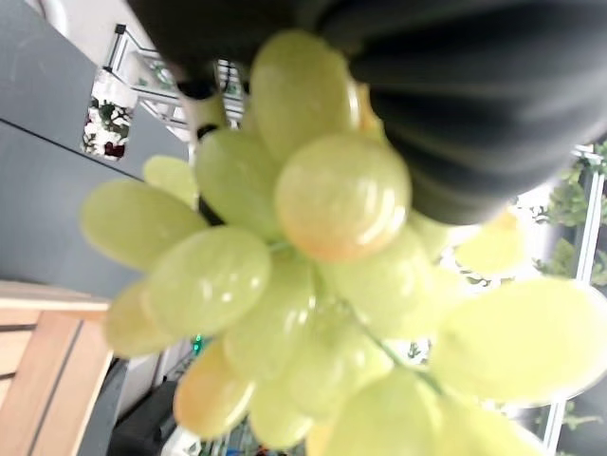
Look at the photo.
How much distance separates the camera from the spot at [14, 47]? approx. 0.326 m
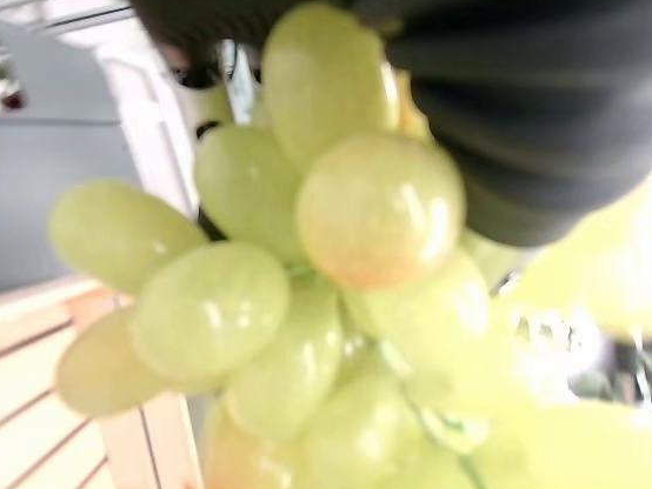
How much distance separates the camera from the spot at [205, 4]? approx. 0.069 m
